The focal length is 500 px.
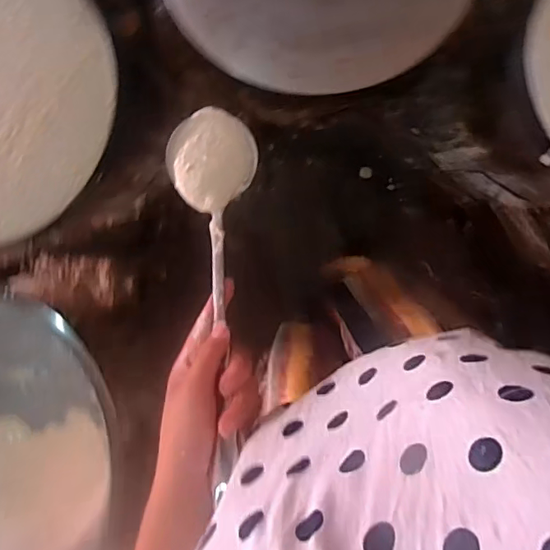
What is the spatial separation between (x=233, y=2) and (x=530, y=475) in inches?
20.47

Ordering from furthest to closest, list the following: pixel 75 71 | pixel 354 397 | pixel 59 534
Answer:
1. pixel 59 534
2. pixel 75 71
3. pixel 354 397

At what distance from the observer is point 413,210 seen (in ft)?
4.63

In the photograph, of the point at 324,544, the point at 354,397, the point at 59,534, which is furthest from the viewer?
the point at 59,534

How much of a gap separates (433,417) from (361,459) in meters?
0.05

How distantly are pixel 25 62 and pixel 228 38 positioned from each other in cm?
25.1

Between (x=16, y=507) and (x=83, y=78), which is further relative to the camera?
(x=16, y=507)

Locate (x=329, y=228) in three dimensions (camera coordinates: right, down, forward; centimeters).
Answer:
(14.4, -15.3, 145.5)

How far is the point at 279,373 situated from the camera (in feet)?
2.22

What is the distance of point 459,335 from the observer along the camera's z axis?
0.41 metres

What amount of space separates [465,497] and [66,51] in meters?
0.57

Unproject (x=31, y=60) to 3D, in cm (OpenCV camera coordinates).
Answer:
(-29.8, -26.2, 54.5)

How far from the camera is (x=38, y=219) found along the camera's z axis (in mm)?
599

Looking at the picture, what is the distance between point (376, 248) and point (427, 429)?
116.4 cm

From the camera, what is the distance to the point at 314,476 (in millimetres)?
340

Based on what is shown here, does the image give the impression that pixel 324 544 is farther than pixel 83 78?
No

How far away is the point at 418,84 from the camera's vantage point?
1.00m

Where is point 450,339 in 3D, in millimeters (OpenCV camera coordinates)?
(123, 38, 400)

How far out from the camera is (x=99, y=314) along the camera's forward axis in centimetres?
105.3

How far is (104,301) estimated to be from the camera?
1.07 m

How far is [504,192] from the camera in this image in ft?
2.86

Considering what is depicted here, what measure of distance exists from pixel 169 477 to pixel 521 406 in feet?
0.81

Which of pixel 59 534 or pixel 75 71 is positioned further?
pixel 59 534
